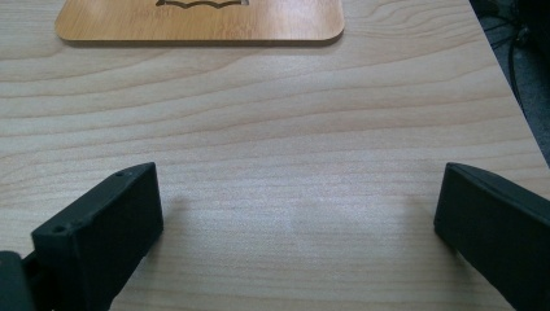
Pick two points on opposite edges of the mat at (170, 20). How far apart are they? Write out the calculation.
Real size ≈ 14.0 cm
Opposite edges: (56, 20), (344, 20)
Apparent size = 344 − 56 = 288 px
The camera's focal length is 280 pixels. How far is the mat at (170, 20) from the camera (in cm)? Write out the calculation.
Depth = focal length × real size / apparent size = 280 × 14.0 / 288 = 13.6 cm
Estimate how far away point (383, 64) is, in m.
0.128
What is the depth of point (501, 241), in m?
0.064
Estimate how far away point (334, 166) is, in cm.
10.5
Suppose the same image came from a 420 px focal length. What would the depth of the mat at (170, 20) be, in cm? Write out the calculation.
Depth = focal length × real size / apparent size = 420 × 14.0 / 288 = 20.4 cm
